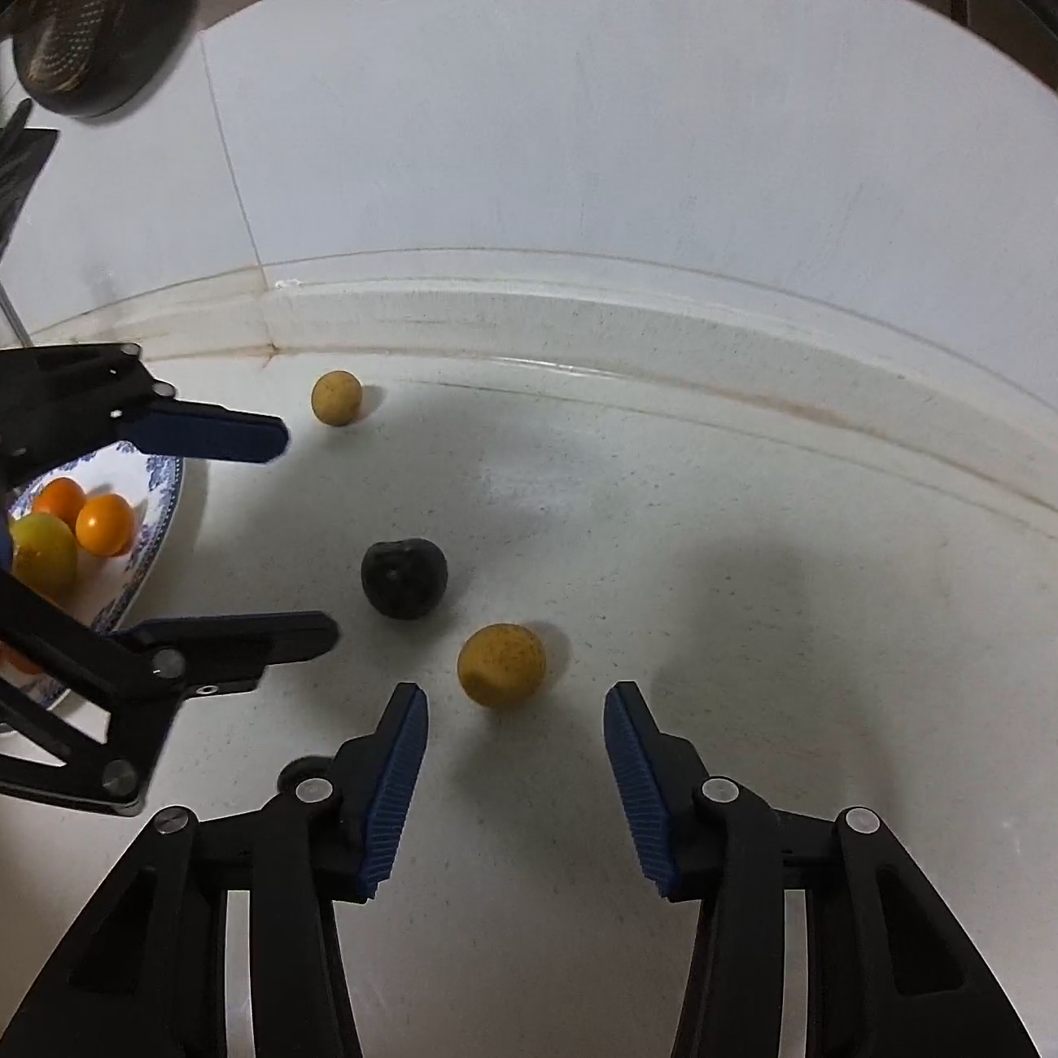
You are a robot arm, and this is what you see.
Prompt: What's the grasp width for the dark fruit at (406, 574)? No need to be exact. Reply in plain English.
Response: The estimated width of the dark fruit at (406, 574) is 29 millimetres.

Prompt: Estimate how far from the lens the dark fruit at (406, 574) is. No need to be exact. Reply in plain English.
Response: Measured from the camera, the dark fruit at (406, 574) is 159 millimetres away.

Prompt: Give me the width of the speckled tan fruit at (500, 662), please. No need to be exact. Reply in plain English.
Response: Measured across, the speckled tan fruit at (500, 662) comes to 26 millimetres.

